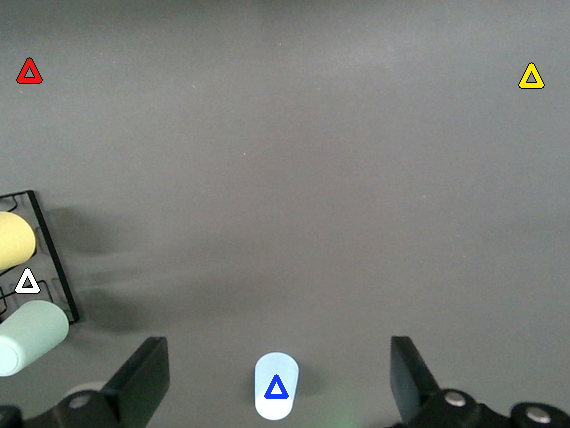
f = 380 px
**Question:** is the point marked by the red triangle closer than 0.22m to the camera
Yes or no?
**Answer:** No

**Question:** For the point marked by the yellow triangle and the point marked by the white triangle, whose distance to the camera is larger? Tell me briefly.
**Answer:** The point marked by the white triangle, by depth.

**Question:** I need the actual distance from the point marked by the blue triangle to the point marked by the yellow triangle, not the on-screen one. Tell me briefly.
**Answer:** Roughly 0.593m.

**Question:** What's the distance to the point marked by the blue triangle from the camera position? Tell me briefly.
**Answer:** The point marked by the blue triangle sits about 0.578m away.

